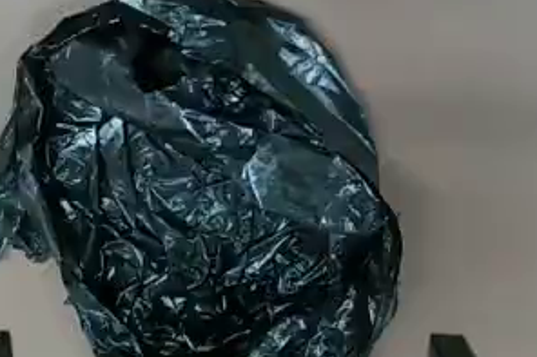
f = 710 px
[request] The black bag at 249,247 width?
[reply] 36.9 cm
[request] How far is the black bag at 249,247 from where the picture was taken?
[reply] 61.5 cm
